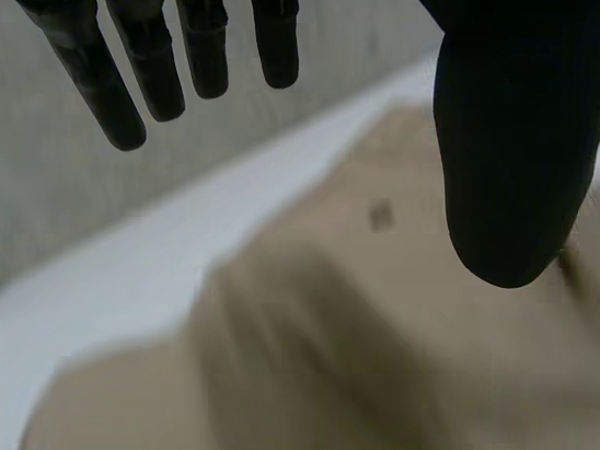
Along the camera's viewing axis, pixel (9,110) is 597 mm out.
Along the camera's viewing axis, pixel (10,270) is 672 mm out.
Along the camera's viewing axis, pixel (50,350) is 436 mm out.
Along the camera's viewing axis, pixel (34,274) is 670 mm out.
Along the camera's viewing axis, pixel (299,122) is 755 mm out.
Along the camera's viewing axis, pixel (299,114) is 748 mm out.
